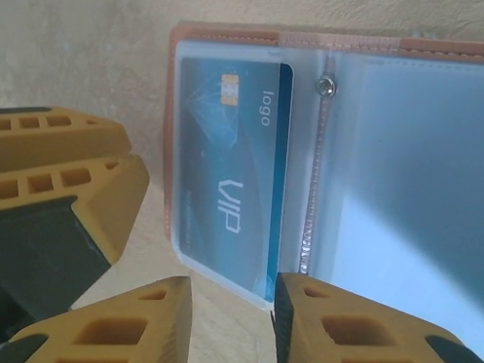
From the camera's point of view, is the card holder at pixel (414, 174) or the credit card at pixel (234, 101) farther away? Answer: The credit card
So how long's the credit card at pixel (234, 101)? Answer: 0.086 m
